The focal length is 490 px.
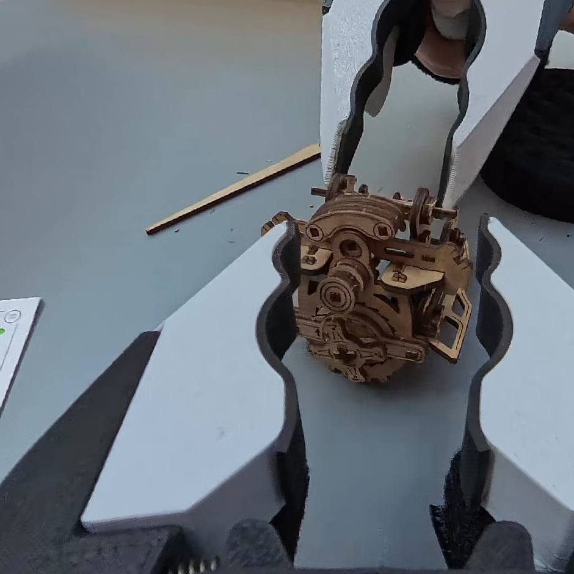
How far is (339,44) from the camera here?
174 millimetres

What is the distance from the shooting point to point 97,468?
0.252ft

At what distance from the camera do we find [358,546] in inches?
6.33

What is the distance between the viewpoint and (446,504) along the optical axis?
16.2 centimetres

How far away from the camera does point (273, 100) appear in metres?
0.320

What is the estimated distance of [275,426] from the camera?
7.7 cm

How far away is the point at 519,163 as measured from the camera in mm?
231

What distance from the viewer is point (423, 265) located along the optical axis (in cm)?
15.3

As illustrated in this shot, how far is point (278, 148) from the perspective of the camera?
0.951ft
